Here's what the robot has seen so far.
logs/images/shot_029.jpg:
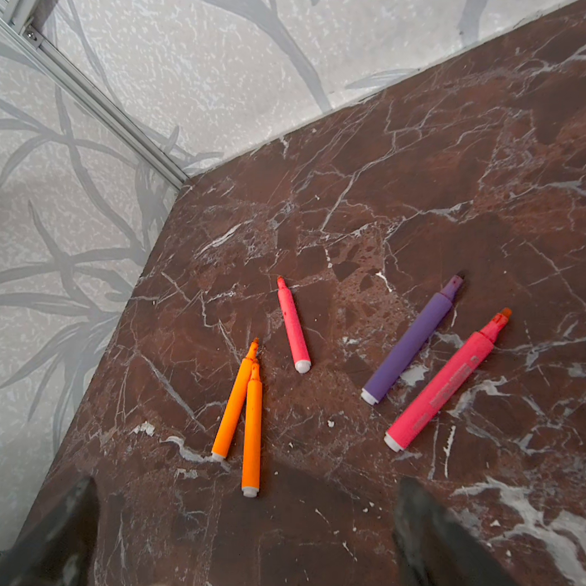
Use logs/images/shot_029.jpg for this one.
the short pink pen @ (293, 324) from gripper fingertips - 29.8 cm.
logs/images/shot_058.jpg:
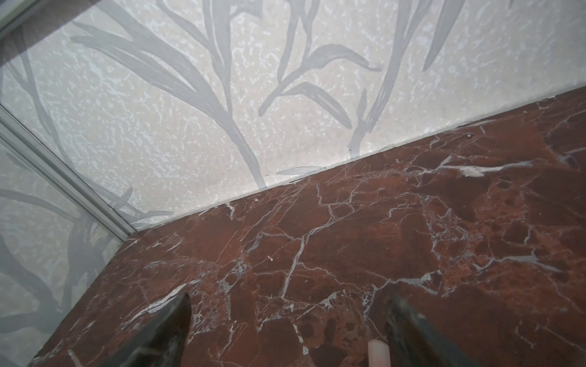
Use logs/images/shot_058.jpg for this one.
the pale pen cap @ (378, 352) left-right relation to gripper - Right.
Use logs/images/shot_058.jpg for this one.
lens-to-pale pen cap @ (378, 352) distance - 15.7 cm.
